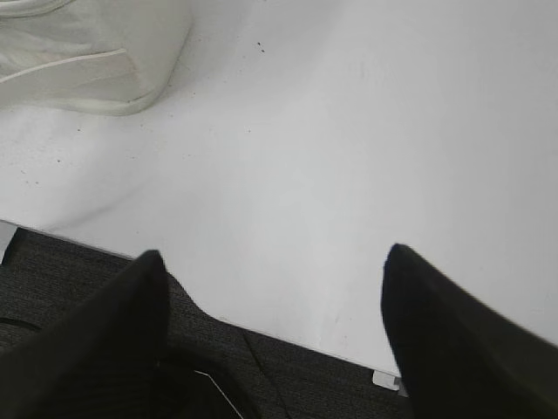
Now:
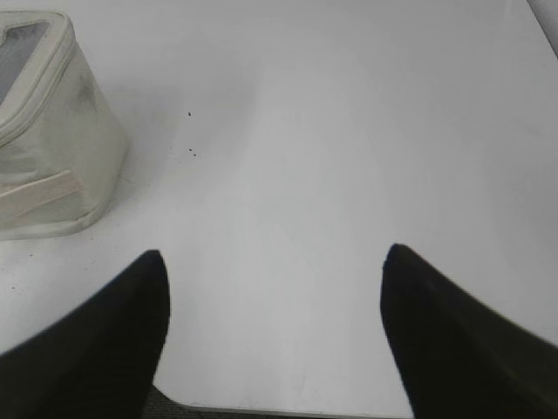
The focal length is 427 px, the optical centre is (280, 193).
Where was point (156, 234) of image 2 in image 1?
[207, 137]
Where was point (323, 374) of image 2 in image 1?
[356, 322]
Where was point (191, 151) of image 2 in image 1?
[259, 45]
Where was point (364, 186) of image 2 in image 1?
[448, 127]
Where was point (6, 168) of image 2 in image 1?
[58, 36]
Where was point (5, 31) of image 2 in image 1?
out of view
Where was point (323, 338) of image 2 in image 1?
[364, 285]
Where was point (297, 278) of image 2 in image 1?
[349, 217]
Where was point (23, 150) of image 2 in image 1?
[77, 18]
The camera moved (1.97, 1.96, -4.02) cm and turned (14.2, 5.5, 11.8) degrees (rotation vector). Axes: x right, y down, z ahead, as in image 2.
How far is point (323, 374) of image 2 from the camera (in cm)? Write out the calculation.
Same point in image 1: (356, 322)
Lens distortion: small
Without the rotation = (356, 322) rotated by (-14.2, -5.5, -11.8) degrees = (359, 429)
Shift in y = 429 − 374 = 55 px
Pixels from centre = 429 − 193 = 236 px
Depth = (focal length × move down − pixels from centre × move ahead) ÷ shift = (427 × 1.96 − 236 × (-4.02)) ÷ 55 = (836.92 − (-948.72)) ÷ 55 = 1785.64 ÷ 55 = 32.5 cm
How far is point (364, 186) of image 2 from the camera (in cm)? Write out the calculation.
Same point in image 1: (448, 127)
Lens distortion: small
Without the rotation = (448, 127) rotated by (-14.2, -5.5, -11.8) degrees = (395, 206)
Shift in x = 395 − 364 = 31 px
Pixels from centre = 395 − 280 = 115 px
Depth = (focal length × move right − pixels from centre × move ahead) ÷ shift = (427 × 1.97 − 115 × (-4.02)) ÷ 31 = (841.19 − (-462.3)) ÷ 31 = 1303.49 ÷ 31 = 42.0 cm
